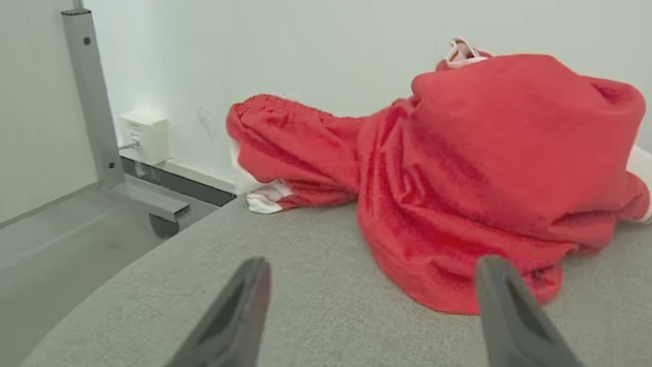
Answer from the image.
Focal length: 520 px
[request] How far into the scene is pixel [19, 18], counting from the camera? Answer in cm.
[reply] Depth: 85.9 cm.
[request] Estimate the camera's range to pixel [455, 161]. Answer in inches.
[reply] It's roughly 12.4 in from the lens.
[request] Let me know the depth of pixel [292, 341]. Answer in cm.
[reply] Depth: 27.4 cm.
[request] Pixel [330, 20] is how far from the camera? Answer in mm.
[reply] It's about 853 mm away.
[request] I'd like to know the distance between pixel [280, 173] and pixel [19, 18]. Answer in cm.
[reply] I'd say 68.7 cm.
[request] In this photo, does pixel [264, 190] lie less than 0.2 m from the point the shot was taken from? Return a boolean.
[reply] False
